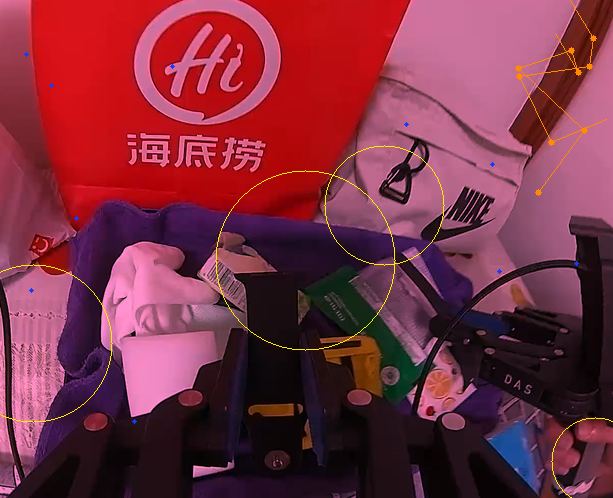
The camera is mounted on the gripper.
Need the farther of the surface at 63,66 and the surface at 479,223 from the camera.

Between the surface at 63,66 and the surface at 479,223, the greater distance from the camera belongs to the surface at 479,223.

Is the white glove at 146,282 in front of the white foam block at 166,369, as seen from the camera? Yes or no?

no

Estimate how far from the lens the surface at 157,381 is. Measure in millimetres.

The surface at 157,381 lies at roughly 126 mm from the camera.

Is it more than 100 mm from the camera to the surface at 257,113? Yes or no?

yes

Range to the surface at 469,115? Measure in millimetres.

From where the picture was taken, the surface at 469,115 is about 297 mm away.

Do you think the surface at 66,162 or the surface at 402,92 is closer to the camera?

In this photo, of the surface at 66,162 and the surface at 402,92, the one closer to the camera is the surface at 66,162.

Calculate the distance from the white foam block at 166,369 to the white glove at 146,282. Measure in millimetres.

Taking depth into account, the white foam block at 166,369 and the white glove at 146,282 are 51 mm apart.

